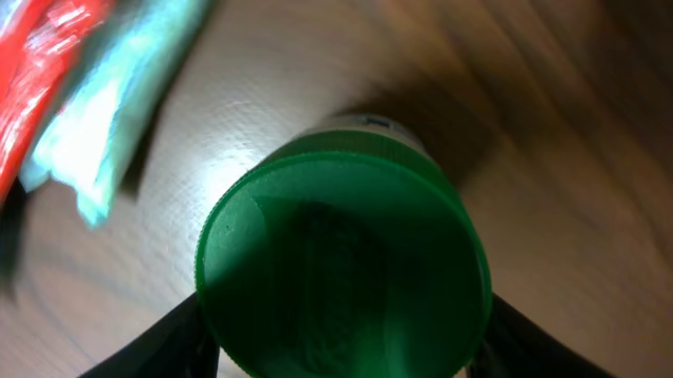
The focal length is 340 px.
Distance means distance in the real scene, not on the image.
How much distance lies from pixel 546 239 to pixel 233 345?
136mm

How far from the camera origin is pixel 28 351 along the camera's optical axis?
0.705 feet

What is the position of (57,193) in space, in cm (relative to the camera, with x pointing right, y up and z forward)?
(-14.5, -0.3, 17.7)

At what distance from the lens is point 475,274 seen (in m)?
0.066

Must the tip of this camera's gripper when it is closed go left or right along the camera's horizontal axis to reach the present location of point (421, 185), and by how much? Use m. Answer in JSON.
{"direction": "right", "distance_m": 0.017}

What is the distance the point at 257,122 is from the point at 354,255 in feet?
0.327

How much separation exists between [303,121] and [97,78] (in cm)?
8.2

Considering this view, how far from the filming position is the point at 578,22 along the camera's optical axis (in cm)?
12.3

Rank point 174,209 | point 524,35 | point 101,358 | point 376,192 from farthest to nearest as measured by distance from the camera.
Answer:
point 101,358 → point 174,209 → point 524,35 → point 376,192

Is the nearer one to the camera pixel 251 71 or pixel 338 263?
pixel 338 263

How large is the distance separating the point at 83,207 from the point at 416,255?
0.163 m

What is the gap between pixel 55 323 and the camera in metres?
0.205

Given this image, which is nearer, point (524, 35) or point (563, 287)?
point (524, 35)

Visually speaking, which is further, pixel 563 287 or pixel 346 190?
pixel 563 287

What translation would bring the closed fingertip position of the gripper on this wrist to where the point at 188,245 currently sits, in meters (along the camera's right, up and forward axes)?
(-0.074, 0.005, 0.080)

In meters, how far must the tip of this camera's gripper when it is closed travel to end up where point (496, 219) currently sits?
0.092

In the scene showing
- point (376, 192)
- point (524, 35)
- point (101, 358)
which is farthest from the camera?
point (101, 358)

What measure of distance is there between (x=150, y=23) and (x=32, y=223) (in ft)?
0.456

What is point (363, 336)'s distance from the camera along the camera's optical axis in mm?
74

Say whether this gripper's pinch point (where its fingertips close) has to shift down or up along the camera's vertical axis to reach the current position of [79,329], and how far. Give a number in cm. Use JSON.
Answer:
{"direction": "down", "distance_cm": 5.1}

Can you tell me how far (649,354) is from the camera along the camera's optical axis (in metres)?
0.155

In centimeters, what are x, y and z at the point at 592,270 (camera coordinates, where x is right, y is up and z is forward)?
(11.4, -3.6, 14.8)

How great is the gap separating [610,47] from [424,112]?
70 millimetres

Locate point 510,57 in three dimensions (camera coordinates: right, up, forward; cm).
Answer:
(6.8, 5.0, 13.0)

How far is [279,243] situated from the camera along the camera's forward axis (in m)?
0.071

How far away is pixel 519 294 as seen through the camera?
156 millimetres

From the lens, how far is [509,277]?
15.5 cm
